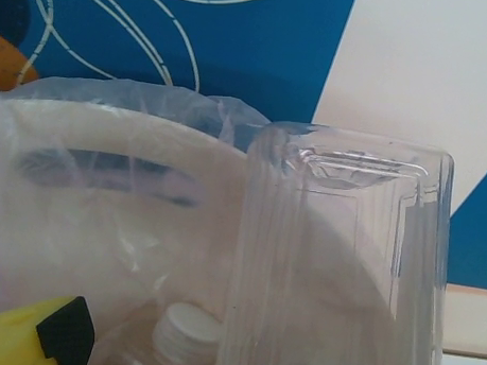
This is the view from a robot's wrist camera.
Relative to the gripper, the white-capped bottle at pixel (185,332) is on the left.
Looking down the gripper's axis, the fingertips are behind the white-capped bottle at pixel (185,332) by 10.4 centimeters.
In the wrist view, the vertical jog that puts the tool tip in line with the white-capped bottle at pixel (185,332) is 12.1 centimeters down.
